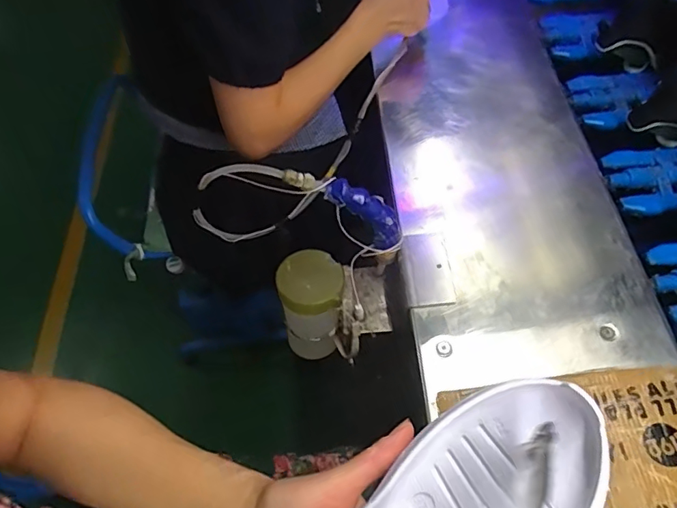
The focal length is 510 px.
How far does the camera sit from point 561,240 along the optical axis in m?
0.533

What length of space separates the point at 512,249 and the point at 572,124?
0.206m

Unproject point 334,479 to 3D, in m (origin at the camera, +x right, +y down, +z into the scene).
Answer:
(-0.003, 0.133, 0.300)

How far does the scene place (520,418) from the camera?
0.924 feet

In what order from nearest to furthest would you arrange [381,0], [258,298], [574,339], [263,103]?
[574,339]
[263,103]
[381,0]
[258,298]

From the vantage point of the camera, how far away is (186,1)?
0.608 metres

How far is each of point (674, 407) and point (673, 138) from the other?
0.371 m

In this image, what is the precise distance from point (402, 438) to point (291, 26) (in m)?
0.577

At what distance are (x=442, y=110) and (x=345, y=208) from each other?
0.254 meters

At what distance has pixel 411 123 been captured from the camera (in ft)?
2.068

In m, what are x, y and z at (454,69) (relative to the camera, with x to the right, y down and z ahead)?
(0.155, -0.248, 0.682)

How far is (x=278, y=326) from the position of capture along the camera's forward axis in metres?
1.170

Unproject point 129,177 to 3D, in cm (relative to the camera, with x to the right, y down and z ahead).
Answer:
(-60.8, -22.1, 147.7)

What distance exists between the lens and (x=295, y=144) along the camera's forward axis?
0.771m

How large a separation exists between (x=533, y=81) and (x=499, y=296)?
323mm

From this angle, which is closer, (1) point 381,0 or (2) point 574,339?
(2) point 574,339

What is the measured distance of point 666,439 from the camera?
41.9 cm

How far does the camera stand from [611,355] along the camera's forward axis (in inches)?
18.38

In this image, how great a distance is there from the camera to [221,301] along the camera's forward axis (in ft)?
3.572

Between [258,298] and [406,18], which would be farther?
[258,298]

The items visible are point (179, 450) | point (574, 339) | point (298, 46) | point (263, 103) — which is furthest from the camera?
point (298, 46)

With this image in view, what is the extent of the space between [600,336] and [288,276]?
31.0 cm

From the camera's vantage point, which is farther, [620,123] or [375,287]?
[620,123]
